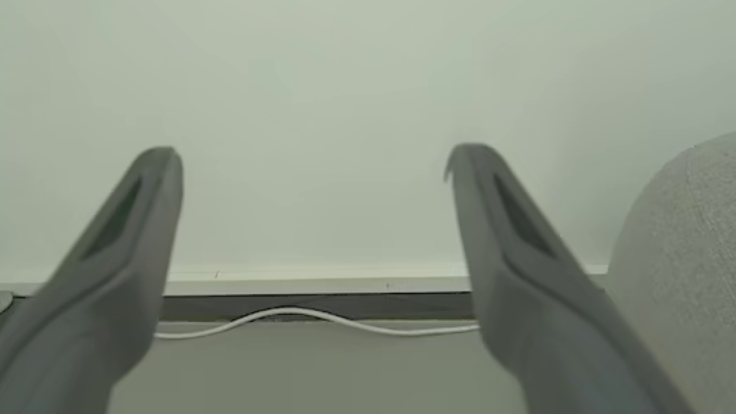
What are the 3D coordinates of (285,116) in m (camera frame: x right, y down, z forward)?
(-0.077, -0.085, 0.641)

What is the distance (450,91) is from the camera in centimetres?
61.3

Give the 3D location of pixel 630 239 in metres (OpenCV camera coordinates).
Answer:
(0.177, 0.020, 0.495)

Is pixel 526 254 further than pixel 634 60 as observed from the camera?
No

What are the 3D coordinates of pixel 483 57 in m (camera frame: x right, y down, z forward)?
(0.099, -0.128, 0.592)

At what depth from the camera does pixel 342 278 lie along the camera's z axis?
0.753m

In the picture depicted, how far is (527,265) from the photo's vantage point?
92 mm

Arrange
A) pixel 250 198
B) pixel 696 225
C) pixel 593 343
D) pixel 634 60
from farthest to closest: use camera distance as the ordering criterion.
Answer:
pixel 250 198 → pixel 634 60 → pixel 696 225 → pixel 593 343

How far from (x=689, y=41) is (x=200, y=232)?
49.3cm

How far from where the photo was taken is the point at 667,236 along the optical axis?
42.8cm

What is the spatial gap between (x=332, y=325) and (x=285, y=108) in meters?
0.259

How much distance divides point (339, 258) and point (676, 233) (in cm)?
38.1

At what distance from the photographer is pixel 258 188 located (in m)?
0.694

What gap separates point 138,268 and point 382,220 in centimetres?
61.8

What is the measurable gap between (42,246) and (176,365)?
206 millimetres

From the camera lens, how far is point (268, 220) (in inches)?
28.28

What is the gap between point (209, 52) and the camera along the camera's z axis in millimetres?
606

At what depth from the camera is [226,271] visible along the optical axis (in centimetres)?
76.4

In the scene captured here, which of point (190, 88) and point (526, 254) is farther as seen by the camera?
point (190, 88)

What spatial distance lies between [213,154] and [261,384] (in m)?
0.238

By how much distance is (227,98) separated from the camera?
2.079ft

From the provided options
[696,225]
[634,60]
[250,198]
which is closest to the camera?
[696,225]
